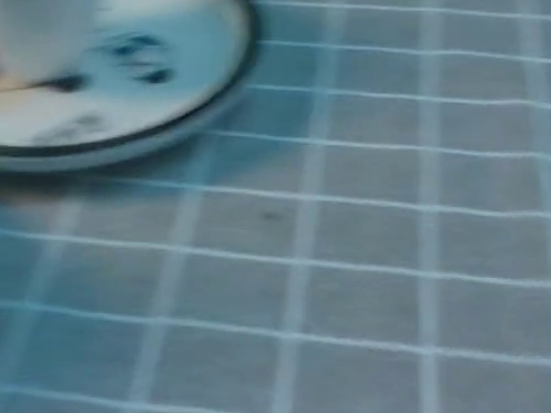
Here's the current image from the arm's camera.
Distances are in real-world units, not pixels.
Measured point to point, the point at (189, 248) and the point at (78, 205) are 5.3 centimetres apart.
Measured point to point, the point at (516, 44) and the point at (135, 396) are 28.3 centimetres apart.
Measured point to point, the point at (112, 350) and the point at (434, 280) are 12.4 centimetres apart.
